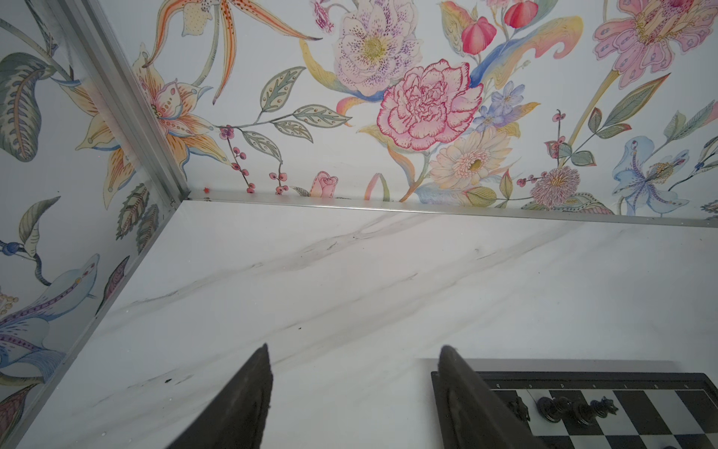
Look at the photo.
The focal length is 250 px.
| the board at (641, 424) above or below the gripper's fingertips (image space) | below |
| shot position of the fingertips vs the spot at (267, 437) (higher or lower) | higher |
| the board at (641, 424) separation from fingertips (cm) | 35.4 |
